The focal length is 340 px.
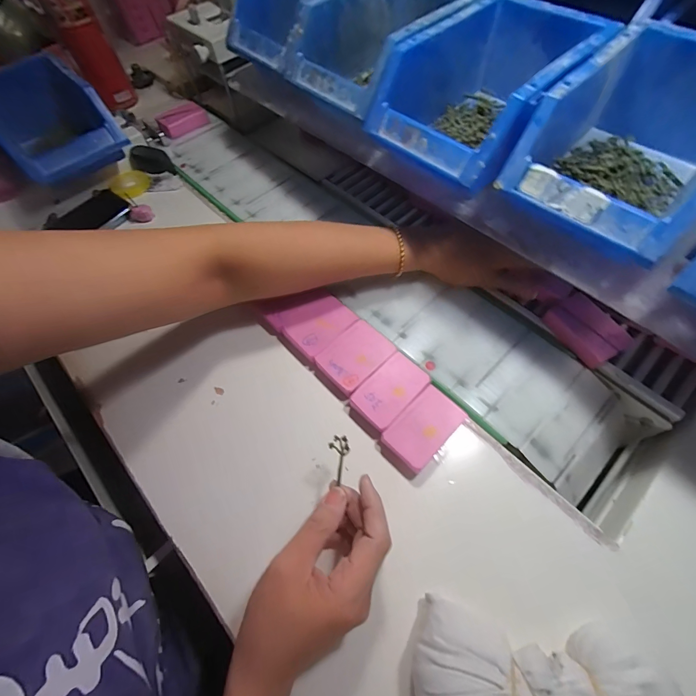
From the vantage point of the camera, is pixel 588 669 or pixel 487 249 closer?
pixel 588 669

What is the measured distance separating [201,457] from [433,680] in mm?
246

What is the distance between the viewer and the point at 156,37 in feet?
2.60

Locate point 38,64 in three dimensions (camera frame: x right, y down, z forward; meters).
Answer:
(-0.402, -0.368, 0.466)

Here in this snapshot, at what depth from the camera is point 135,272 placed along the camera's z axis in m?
0.26

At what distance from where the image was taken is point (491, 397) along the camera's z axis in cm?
32.0

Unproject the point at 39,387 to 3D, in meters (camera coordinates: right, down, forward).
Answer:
(-0.335, 0.044, 0.379)

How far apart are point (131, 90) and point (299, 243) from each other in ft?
2.03

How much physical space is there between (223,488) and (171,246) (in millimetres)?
211

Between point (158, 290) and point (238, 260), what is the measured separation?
7.0 centimetres

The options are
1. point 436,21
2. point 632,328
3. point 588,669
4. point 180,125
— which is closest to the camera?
point 588,669

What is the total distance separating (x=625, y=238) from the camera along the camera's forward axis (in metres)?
0.23

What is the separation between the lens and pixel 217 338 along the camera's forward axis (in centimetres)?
38.2

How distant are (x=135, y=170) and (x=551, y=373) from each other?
2.018 ft

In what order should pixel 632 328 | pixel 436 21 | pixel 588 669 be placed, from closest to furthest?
pixel 588 669 → pixel 436 21 → pixel 632 328

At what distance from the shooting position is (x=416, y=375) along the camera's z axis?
1.069 feet

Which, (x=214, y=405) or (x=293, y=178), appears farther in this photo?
(x=293, y=178)

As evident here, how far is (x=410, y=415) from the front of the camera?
0.31 meters

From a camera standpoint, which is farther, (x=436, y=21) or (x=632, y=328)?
(x=632, y=328)

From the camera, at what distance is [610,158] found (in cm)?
28.7

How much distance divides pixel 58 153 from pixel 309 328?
1.245 ft

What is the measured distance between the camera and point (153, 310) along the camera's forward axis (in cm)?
27.4

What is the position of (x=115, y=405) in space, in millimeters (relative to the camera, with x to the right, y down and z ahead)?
(-235, 59, 351)
